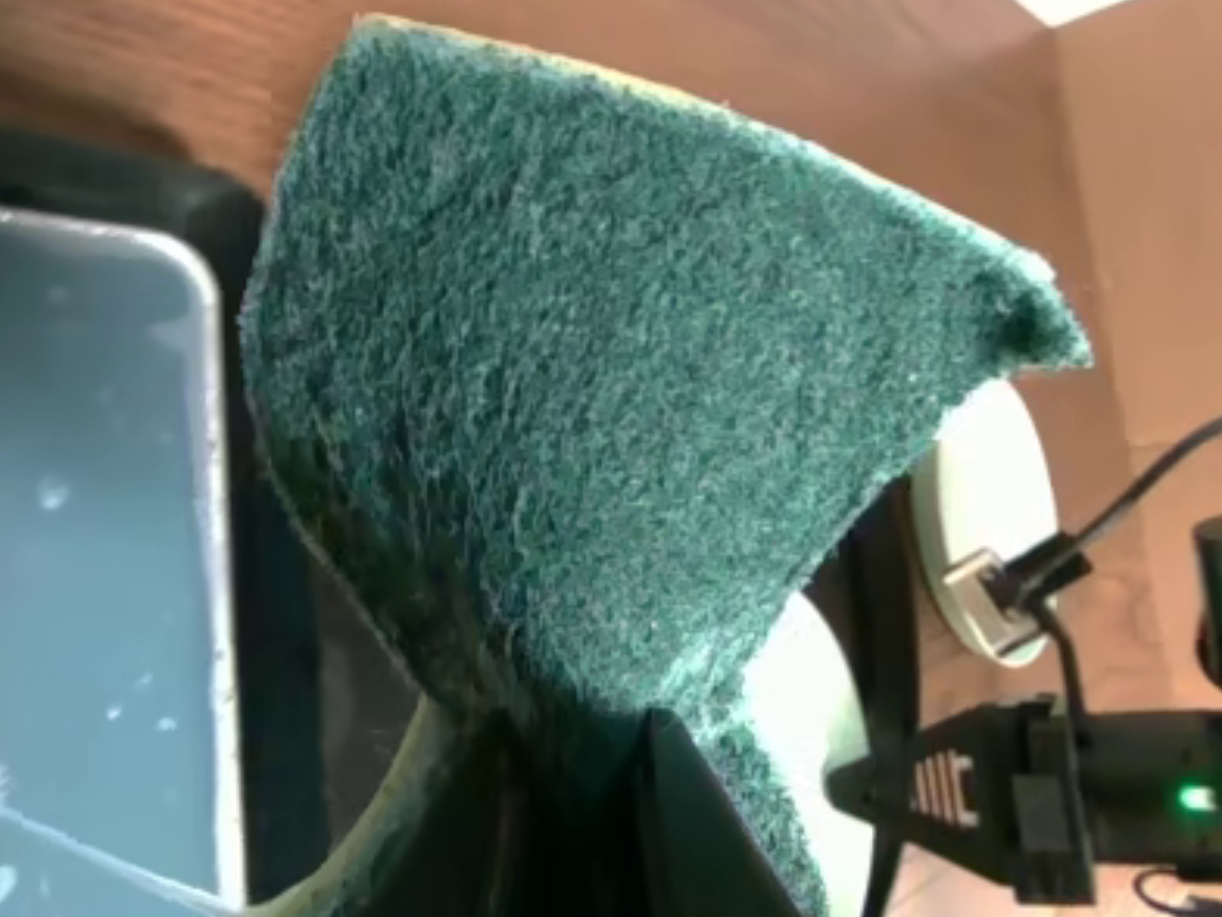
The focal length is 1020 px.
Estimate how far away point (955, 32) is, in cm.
81.0
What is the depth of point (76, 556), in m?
0.248
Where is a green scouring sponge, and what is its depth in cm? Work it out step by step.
Location: (621, 335)
Opposite edges: (462, 716), (751, 122)
Size in pixels = √((751 − 462)² + (716 − 122)²) = 661 px
Real size ≈ 5.6 cm
Depth = focal length × real size ÷ size in pixels = 1020 × 5.6 ÷ 661 = 8.6 cm
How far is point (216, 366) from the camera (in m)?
0.283
